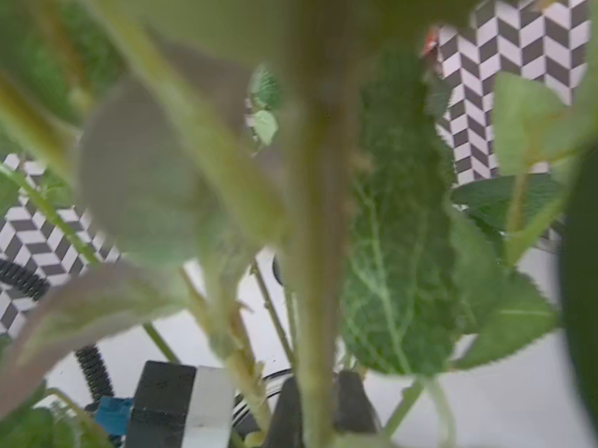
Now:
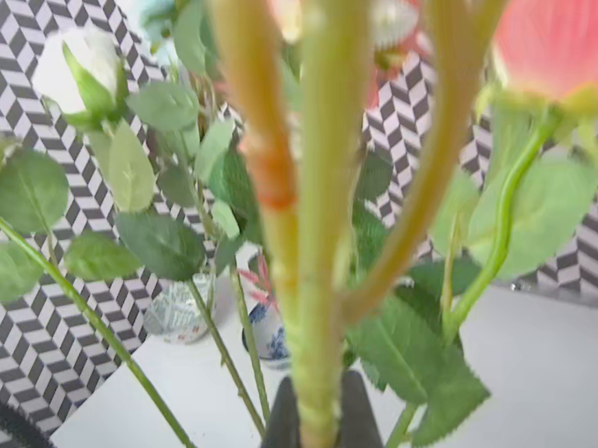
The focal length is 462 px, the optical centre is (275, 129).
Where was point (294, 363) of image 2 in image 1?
moved
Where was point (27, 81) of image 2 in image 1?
out of view
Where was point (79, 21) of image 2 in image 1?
out of view
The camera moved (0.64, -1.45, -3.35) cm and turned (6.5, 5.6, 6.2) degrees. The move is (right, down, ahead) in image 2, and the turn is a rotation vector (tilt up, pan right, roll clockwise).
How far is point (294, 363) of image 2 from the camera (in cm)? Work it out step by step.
Same point in image 1: it moved, so can't triangulate
Estimated depth ≈ 7.6 cm
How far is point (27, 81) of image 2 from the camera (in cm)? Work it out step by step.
Same point in image 1: out of view, so can't triangulate
Estimated depth ≈ 67.1 cm
